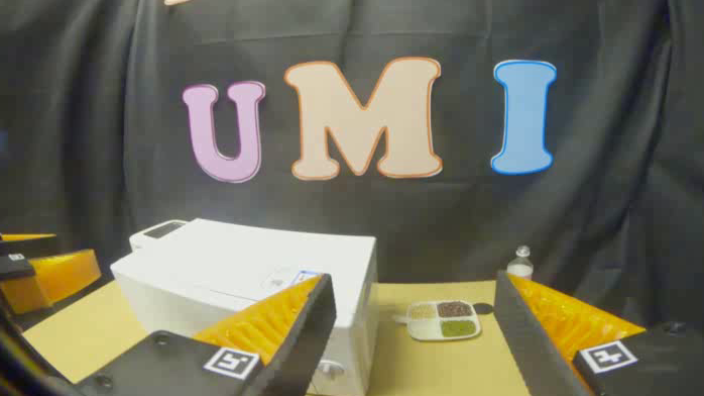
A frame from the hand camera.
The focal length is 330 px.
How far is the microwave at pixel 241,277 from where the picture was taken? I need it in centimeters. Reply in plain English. Along the camera's viewing axis, the microwave at pixel 241,277 is 48.0 cm out.
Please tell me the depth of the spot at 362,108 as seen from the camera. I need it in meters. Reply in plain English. Seen from the camera, the spot at 362,108 lies at a depth of 0.700 m.
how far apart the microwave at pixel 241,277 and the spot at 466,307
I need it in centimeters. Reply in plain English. The vector from the microwave at pixel 241,277 to the spot at 466,307 has a length of 50.3 cm.
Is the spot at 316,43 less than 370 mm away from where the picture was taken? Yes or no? no
